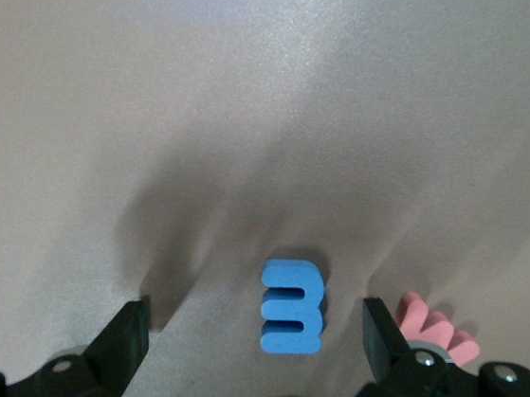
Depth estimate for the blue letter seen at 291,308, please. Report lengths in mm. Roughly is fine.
143

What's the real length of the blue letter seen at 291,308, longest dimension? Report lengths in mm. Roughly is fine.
38

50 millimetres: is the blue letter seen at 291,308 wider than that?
nope

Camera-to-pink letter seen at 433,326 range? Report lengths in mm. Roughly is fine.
143

